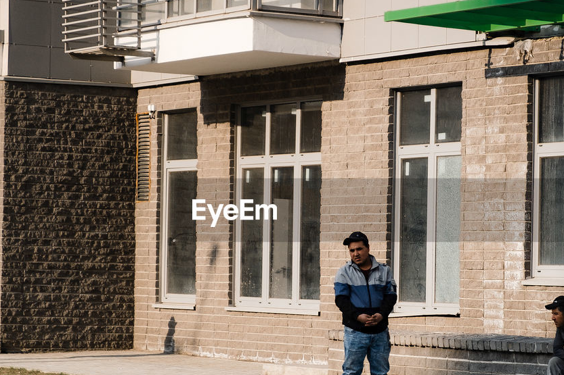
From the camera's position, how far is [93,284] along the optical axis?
820 inches

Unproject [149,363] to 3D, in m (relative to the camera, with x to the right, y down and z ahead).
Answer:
(-1.91, 2.54, 18.69)

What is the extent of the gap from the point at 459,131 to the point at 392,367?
3358 millimetres

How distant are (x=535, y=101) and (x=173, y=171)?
714cm

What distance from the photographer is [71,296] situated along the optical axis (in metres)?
20.6

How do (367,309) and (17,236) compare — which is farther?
(17,236)

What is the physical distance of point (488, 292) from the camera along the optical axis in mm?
15788

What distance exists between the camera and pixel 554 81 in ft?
50.8

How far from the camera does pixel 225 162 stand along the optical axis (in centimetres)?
1963

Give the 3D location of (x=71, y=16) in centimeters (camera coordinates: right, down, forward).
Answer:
(-323, -263, 1997)

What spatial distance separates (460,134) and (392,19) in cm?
193

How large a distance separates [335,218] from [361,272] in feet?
18.5

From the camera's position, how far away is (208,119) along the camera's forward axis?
2002 centimetres

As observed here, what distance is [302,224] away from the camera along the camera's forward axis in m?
18.8

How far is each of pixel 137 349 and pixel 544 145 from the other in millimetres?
8406

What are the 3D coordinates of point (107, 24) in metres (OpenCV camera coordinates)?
(-2.67, -2.50, 19.96)

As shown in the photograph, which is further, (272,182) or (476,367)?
(272,182)

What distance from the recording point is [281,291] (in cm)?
1906

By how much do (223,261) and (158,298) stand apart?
179cm

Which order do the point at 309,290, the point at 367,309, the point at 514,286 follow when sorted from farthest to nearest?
the point at 309,290, the point at 514,286, the point at 367,309

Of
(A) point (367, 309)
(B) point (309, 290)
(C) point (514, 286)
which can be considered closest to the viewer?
(A) point (367, 309)

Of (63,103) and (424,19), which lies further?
(63,103)

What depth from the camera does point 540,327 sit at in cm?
1518
